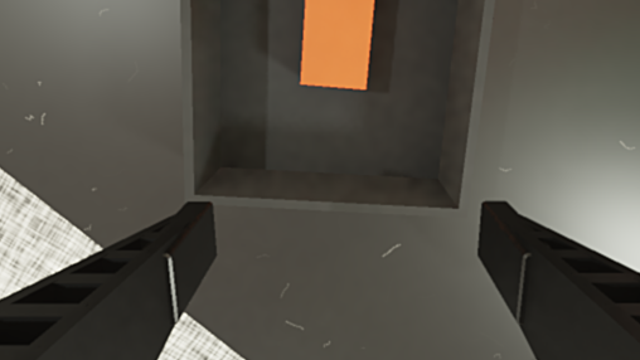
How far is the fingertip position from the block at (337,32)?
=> I estimate 11.3 centimetres.
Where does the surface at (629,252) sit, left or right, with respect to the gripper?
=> It's right for the surface at (629,252).
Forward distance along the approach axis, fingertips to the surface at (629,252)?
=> 12.3 centimetres in the pointing direction.
